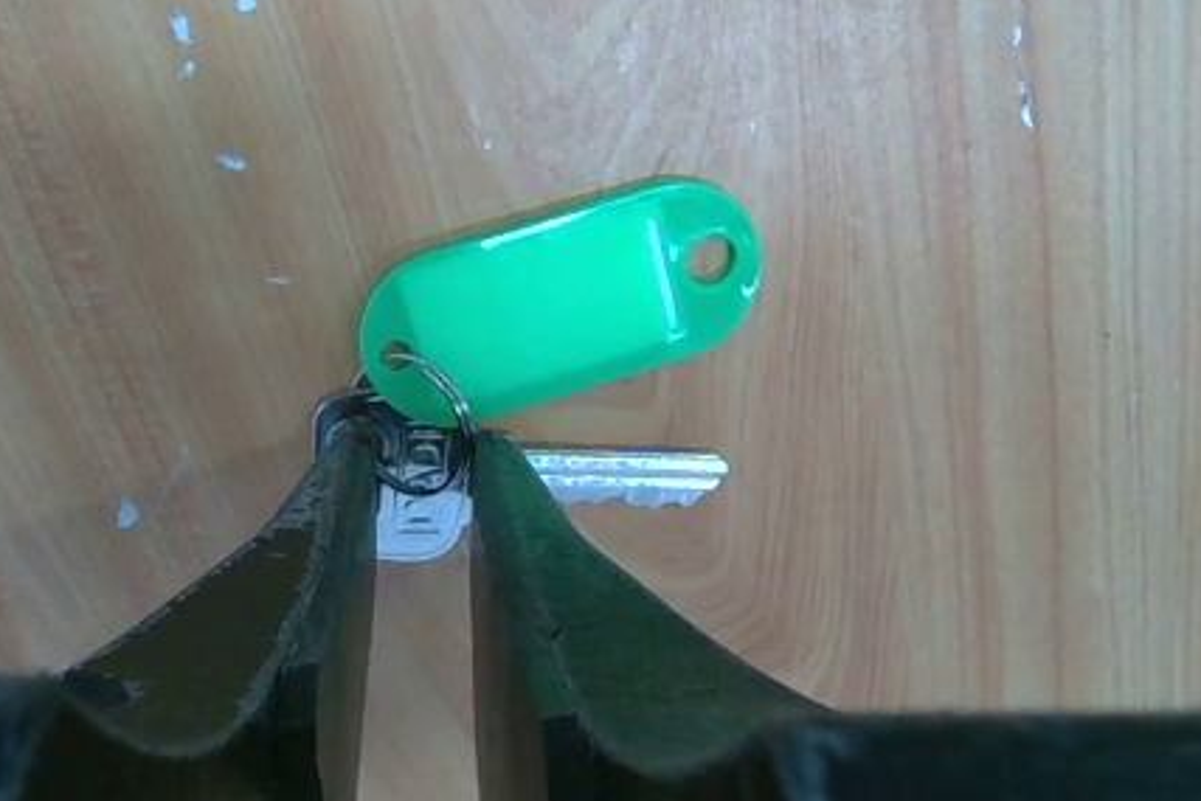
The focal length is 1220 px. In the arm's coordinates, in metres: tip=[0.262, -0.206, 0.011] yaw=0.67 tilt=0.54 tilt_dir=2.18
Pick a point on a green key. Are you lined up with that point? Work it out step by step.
Green key: at (600, 290)
Where the gripper would land: (423, 456)
Gap right in the image ~ 0.021 m
Gap up in the image ~ 0.022 m
Image right, in the arm's axes = (cos(yaw), sin(yaw)) = (cos(0.67), sin(0.67)) = (0.784, 0.621)
Image up, in the arm's axes = (-sin(yaw), cos(yaw)) = (-0.621, 0.784)
Move = gap right * image right + gap up * image up = 0.021 * (0.784, 0.621) + 0.022 * (-0.621, 0.784) = (0.003, 0.030) m
Target = tip + move = (0.262, -0.206) + (0.003, 0.030) = (0.265, -0.176) m
Distance to move = sqrt(0.003**2 + 0.030**2) = 0.030 m
Lined up (within 0.02 m)? 0.030 >= 0.02, so no
